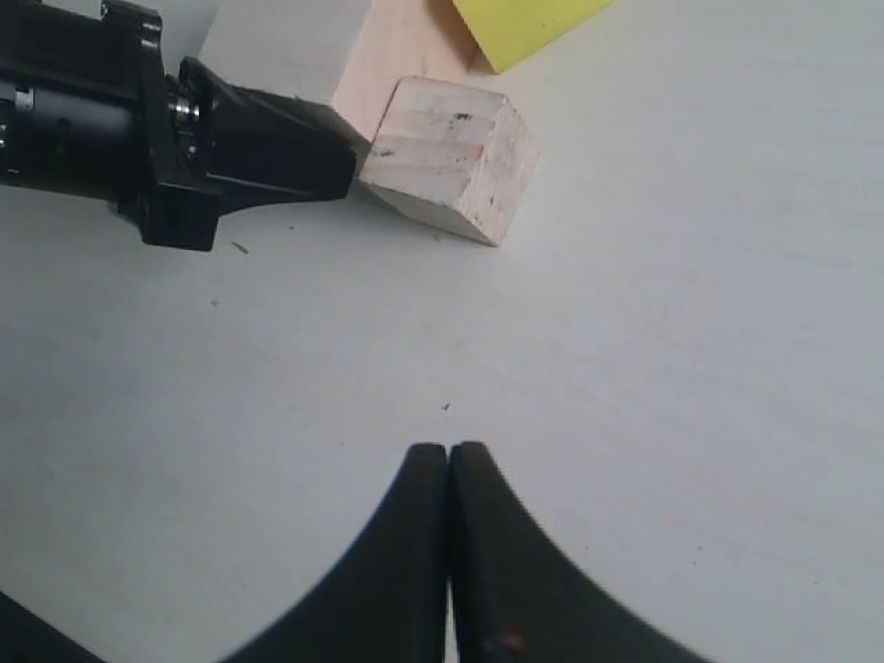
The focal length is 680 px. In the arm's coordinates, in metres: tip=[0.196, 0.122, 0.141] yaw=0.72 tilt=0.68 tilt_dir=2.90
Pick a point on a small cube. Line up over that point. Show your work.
Small cube: pixel (452, 159)
Where the gripper would land: (610, 465)
Offset right in the image: about -0.050 m
Offset up in the image: about 0.116 m
Image right, in the arm's axes = (cos(yaw), sin(yaw)) = (cos(0.72), sin(0.72)) = (0.752, 0.659)
Image up, in the arm's axes = (-sin(yaw), cos(yaw)) = (-0.659, 0.752)
Move = offset right * image right + offset up * image up = -0.050 * (0.752, 0.659) + 0.116 * (-0.659, 0.752) = (-0.114, 0.054) m
Goal = tip + move = (0.196, 0.122) + (-0.114, 0.054) = (0.082, 0.176) m
Distance to move = sqrt((-0.114)^2 + 0.054^2) = 0.126 m
Lined up before the move (within 0.02 m)? 0.126 >= 0.02, so no
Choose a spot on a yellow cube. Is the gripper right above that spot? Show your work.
Yellow cube: pixel (511, 28)
Where the gripper would land: (610, 465)
Offset right in the image: about -0.036 m
Offset up in the image: about 0.189 m
Image right, in the arm's axes = (cos(yaw), sin(yaw)) = (cos(0.72), sin(0.72)) = (0.752, 0.659)
Image up, in the arm's axes = (-sin(yaw), cos(yaw)) = (-0.659, 0.752)
Move = offset right * image right + offset up * image up = -0.036 * (0.752, 0.659) + 0.189 * (-0.659, 0.752) = (-0.152, 0.118) m
Goal = tip + move = (0.196, 0.122) + (-0.152, 0.118) = (0.044, 0.240) m
Distance to move = sqrt((-0.152)^2 + 0.118^2) = 0.192 m
Lined up (within 0.02 m)? 0.192 >= 0.02, so no
